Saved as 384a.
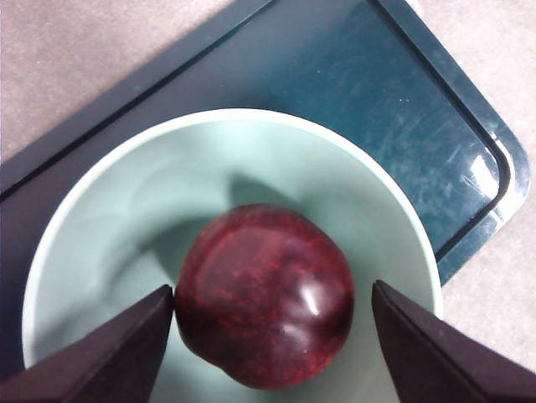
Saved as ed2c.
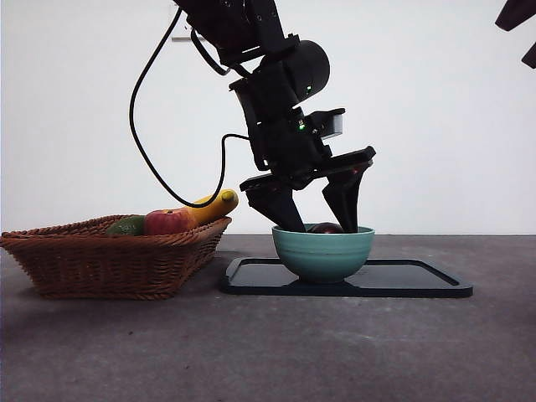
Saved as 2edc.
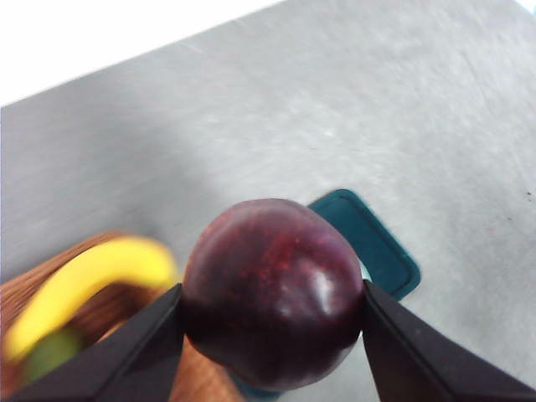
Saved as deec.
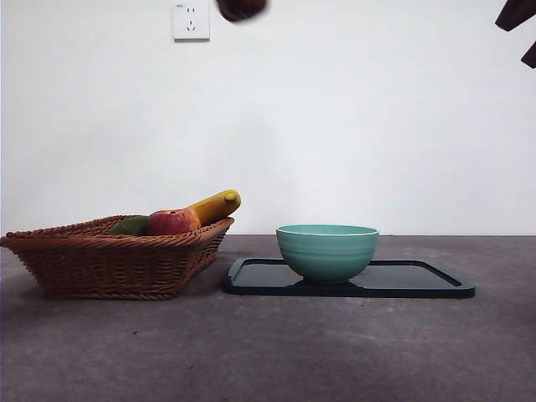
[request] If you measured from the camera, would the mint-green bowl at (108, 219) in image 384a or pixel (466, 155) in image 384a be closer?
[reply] The mint-green bowl at (108, 219) in image 384a is nearer the lens.
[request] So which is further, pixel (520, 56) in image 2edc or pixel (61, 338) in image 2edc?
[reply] Pixel (520, 56) in image 2edc is the more distant one.
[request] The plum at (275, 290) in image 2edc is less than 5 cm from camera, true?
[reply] no
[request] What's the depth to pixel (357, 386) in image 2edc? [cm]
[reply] Looks like 43.0 cm.
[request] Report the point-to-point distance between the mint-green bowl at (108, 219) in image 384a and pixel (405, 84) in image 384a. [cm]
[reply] Around 15.0 cm.
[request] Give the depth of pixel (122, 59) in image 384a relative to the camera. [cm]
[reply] Roughly 17.1 cm from the viewpoint.
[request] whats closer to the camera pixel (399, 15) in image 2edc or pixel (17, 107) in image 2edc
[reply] Pixel (17, 107) in image 2edc is closer.
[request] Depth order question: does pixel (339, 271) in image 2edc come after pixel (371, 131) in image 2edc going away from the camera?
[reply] no
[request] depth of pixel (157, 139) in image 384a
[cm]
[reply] 11.3 cm, roughly.
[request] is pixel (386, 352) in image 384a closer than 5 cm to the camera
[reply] no
